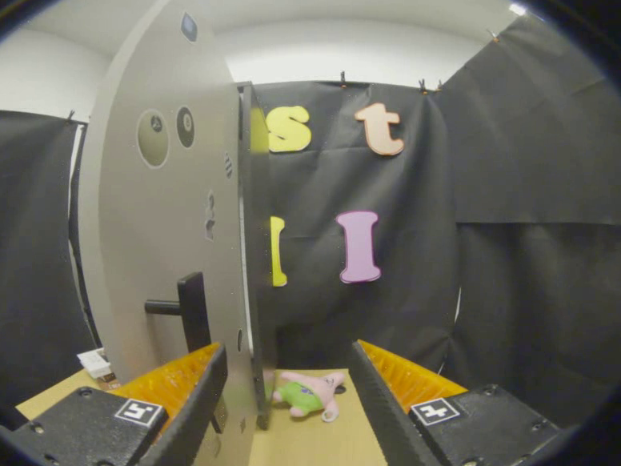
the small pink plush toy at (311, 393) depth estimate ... 23.1 in
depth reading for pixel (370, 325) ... 37.9 in
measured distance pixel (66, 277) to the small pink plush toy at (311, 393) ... 48.4 in
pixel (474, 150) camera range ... 30.9 in
